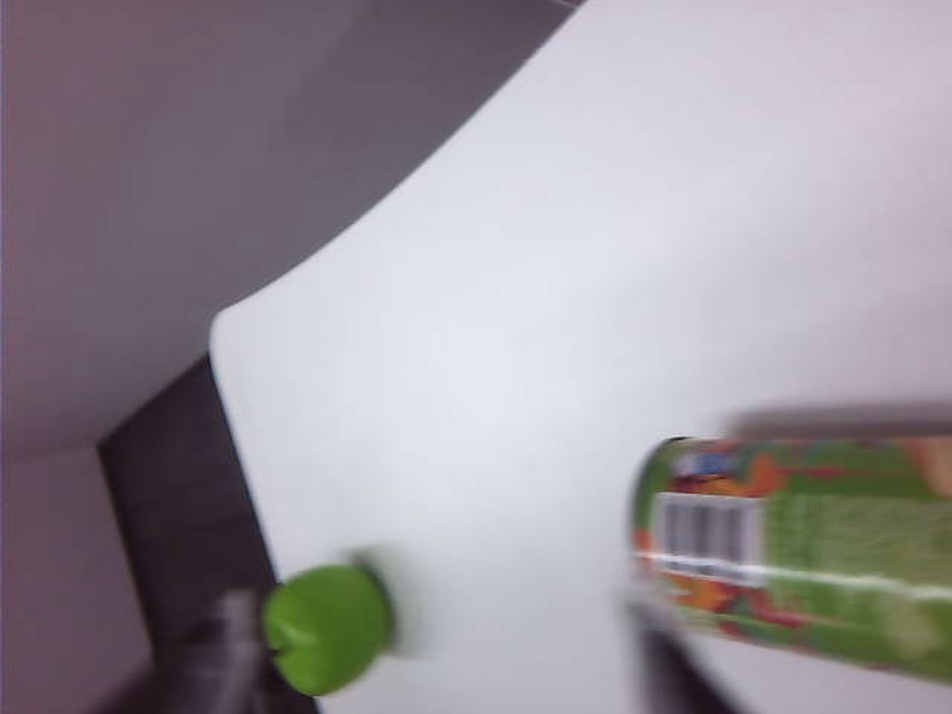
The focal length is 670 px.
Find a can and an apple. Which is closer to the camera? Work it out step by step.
Can: at (803, 560), depth ≈ 18.3 cm
Apple: at (327, 626), depth ≈ 42.5 cm
Depths: 18.3 < 42.5
Closer: can
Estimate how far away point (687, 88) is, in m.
0.257
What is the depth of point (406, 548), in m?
0.446
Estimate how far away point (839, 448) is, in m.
0.196
